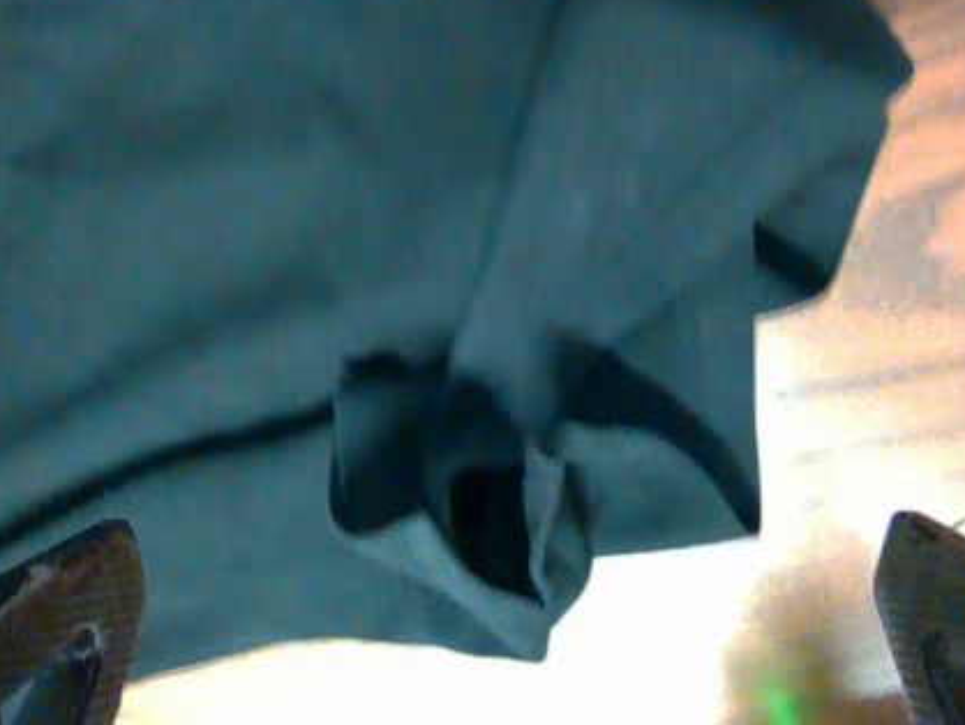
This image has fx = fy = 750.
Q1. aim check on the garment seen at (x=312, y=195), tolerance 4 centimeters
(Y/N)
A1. N

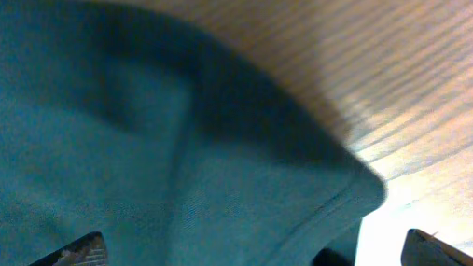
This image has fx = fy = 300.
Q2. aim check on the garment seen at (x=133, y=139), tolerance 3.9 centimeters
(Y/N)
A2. N

